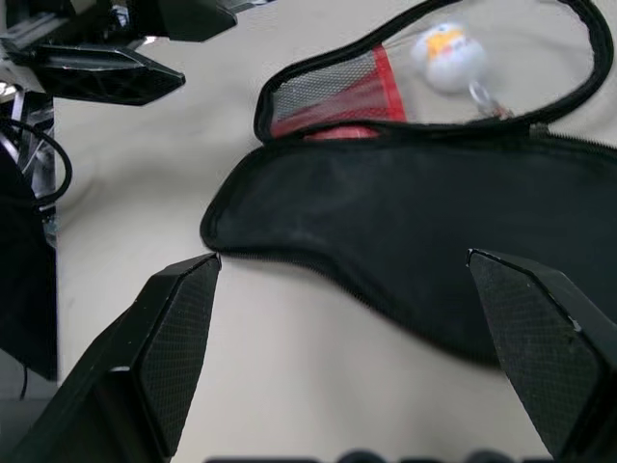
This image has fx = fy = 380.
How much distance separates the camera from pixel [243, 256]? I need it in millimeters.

Around 231 millimeters.

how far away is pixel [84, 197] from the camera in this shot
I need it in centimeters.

Around 30.6 centimeters.

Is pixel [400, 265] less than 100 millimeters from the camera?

No.

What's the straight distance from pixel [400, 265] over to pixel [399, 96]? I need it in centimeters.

Around 14.6 centimeters.

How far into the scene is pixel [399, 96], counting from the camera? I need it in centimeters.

Around 28.5 centimeters.

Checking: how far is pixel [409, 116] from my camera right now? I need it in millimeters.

Around 300 millimeters.

